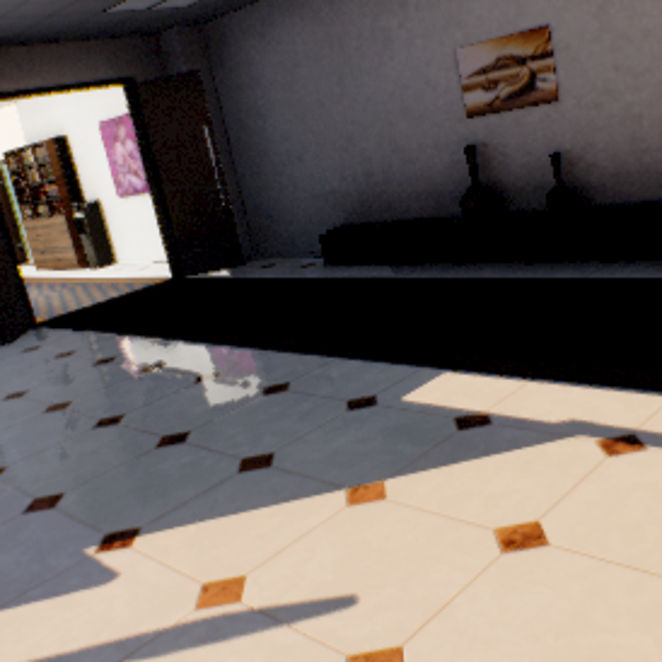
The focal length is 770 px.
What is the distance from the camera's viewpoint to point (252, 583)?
2.77 m

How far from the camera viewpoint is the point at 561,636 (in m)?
2.17

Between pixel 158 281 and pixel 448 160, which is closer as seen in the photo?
pixel 448 160

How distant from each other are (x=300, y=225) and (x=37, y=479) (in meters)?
5.73

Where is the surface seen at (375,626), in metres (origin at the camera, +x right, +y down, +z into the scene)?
(0.14, 0.89, 2.39)

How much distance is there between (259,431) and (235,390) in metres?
0.83

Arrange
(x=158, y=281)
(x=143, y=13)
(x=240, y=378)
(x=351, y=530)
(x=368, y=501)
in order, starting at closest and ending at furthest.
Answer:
(x=351, y=530) < (x=368, y=501) < (x=240, y=378) < (x=143, y=13) < (x=158, y=281)

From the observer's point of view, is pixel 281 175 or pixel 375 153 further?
pixel 281 175

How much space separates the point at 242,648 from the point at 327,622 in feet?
0.89

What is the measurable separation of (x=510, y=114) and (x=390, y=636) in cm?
552

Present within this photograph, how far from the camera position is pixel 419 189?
25.8ft

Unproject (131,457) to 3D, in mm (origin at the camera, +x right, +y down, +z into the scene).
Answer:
(-1059, 668, 4201)

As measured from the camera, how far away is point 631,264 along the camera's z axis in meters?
5.89

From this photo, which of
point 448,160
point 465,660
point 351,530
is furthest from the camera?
point 448,160

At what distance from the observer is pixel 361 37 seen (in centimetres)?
776

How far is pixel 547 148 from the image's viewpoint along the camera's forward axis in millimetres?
6688

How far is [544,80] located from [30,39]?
213 inches

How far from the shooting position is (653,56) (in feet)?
19.0

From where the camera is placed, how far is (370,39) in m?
7.68

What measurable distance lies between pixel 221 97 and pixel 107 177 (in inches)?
138

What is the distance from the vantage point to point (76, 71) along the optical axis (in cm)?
887

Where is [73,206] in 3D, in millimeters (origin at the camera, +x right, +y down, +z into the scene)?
(-4201, -2069, 12728)

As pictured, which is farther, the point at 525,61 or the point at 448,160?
the point at 448,160
